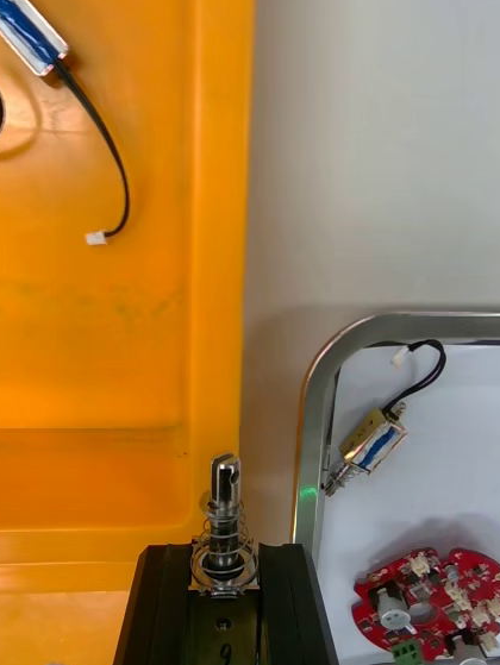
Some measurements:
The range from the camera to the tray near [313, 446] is 8.1 inches.
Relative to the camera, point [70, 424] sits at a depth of 8.7 inches.
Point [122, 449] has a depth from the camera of 8.4 inches.
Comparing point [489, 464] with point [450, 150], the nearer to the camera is point [450, 150].
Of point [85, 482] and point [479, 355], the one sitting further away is point [479, 355].
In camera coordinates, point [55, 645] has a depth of 10.2 inches.
